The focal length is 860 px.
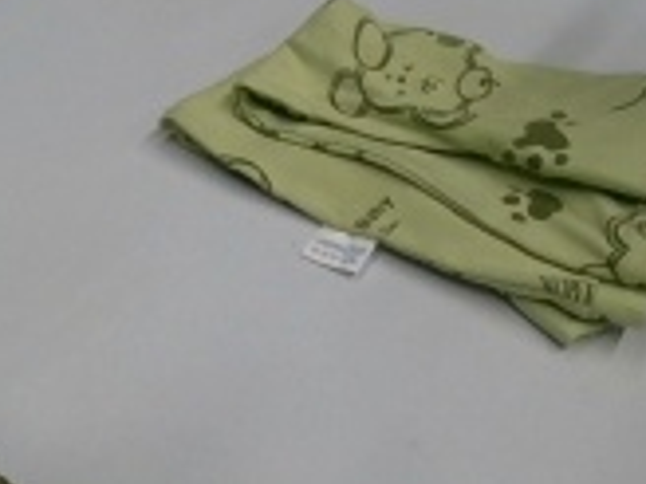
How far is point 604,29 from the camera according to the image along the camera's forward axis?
0.534 m

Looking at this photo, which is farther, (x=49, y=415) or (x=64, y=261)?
(x=64, y=261)

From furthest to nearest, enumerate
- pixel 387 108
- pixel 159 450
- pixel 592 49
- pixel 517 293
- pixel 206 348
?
1. pixel 592 49
2. pixel 387 108
3. pixel 517 293
4. pixel 206 348
5. pixel 159 450

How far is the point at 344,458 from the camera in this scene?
10.98 inches

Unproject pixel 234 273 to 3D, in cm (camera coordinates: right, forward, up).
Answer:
(-3.5, 33.8, -1.3)

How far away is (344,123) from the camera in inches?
15.82

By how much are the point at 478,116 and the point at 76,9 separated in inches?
9.18

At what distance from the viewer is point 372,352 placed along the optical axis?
315 mm

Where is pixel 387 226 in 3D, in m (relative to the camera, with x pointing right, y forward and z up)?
(0.027, 0.356, 0.006)

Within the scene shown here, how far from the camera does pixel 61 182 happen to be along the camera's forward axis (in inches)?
14.53

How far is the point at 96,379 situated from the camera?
292mm

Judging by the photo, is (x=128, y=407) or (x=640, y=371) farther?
(x=640, y=371)

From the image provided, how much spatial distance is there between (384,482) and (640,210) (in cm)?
16.2

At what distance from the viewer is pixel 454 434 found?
292 mm

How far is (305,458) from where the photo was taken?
10.91 inches

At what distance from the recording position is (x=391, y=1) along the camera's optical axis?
52.8 centimetres

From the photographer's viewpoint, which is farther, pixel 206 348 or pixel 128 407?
pixel 206 348

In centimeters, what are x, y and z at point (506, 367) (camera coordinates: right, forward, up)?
(6.8, 31.7, -4.7)

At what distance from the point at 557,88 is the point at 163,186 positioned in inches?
7.54

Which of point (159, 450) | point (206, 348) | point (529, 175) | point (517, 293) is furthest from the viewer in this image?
point (529, 175)

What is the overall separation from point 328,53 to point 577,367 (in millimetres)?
202

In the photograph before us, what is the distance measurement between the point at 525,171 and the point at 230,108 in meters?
0.137
